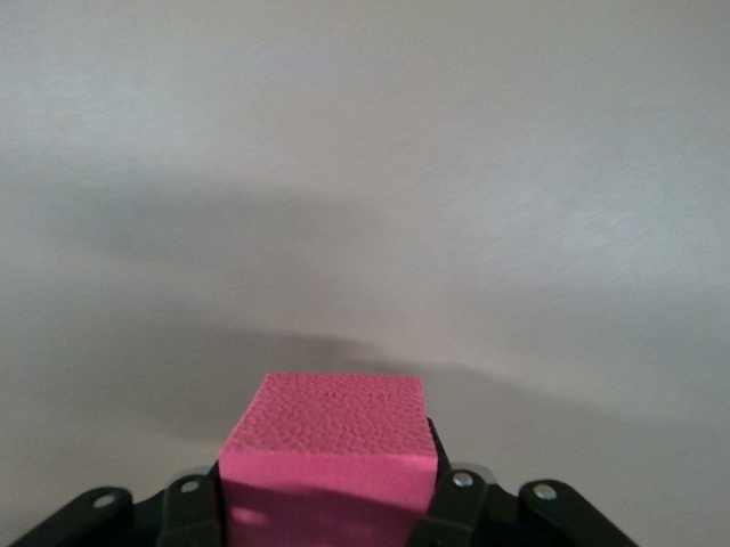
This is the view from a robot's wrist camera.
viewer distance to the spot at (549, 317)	21.8 cm
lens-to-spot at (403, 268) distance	21.7 cm
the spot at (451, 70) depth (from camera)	20.4 cm
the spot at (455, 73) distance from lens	20.5 cm
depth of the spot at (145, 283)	22.4 cm
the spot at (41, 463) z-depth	24.0 cm
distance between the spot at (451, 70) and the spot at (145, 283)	18.3 cm
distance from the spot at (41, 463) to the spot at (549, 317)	28.2 cm
